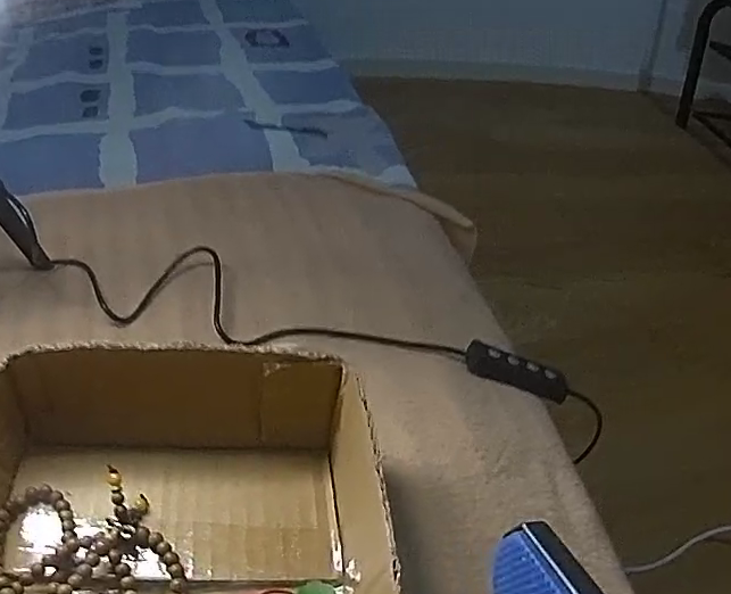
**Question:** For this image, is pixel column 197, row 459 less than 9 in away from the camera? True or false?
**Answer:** False.

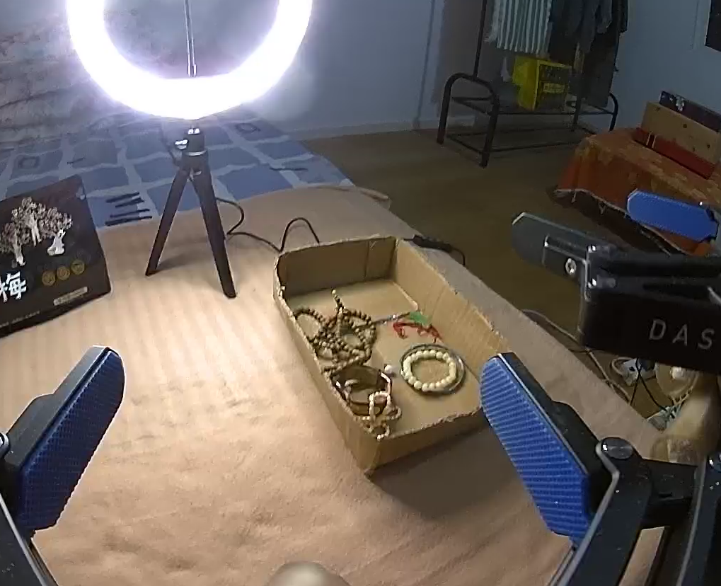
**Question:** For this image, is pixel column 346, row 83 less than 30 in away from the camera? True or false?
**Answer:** False.

